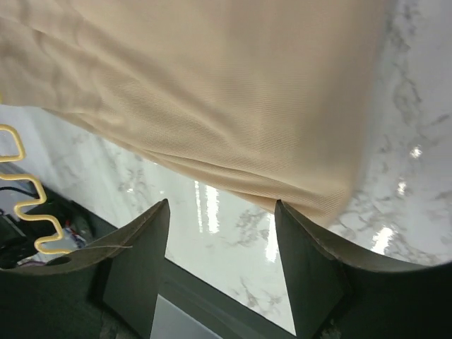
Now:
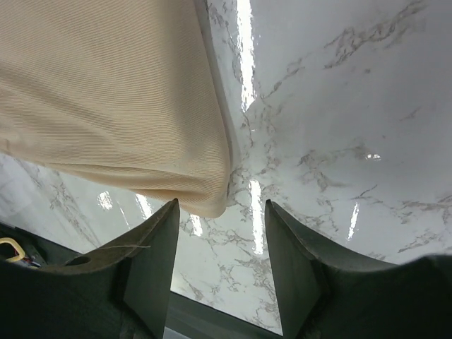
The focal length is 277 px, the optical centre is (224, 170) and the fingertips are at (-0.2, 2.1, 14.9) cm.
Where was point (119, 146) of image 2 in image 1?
[236, 148]
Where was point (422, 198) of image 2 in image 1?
out of view
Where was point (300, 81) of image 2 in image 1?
out of view
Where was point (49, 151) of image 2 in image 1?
[152, 139]
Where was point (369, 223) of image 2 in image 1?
out of view
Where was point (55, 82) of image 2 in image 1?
[187, 77]
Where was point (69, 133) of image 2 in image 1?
[182, 126]
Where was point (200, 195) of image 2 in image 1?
[313, 211]
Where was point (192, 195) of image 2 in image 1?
[303, 208]
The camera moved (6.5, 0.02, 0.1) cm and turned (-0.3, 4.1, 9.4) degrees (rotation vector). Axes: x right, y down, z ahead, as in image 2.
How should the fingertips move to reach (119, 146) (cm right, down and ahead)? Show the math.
In image 1: (236, 148)
Lens distortion: small
With the camera's turn undone = (236, 148) rotated by (0.3, -4.1, -9.4) degrees = (212, 147)
Parallax in x = 212 − 119 = 93 px
Pixels from centre = 212 − 224 = -12 px
Depth = (focal length × move right − pixels from centre × move ahead) / parallax = (277 × 6.5 − (-12) × 0.1) / 93 = (1800.5 − (-1.2)) / 93 = 1801.7 / 93 = 19.4 cm
Right of the camera = (x − centre x) × depth / focal length = (119 − 224) × 19.4 / 277 = -7.4 cm
Down from the camera = (y − centre y) × depth / focal length = (146 − 170) × 19.4 / 277 = -1.7 cm
Offset = (right, down, depth) − fingertips = (-7.4, -1.7, 19.4) − (-0.2, 2.1, 14.9) = (-7.2, -3.8, 4.5) cm
Would the fingertips close on that exact spot? no
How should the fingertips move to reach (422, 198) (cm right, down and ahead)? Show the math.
In image 1: out of view, so can't triangulate
Depth by eye ≈ 14.2 cm
Right of the camera ≈ 10.3 cm
Down from the camera ≈ 1.5 cm
Offset = (right, down, depth) − fingertips = (10.3, 1.5, 14.2) − (-0.2, 2.1, 14.9) = (10.5, -0.6, -0.7) cm
Would the fingertips close on that exact spot? no
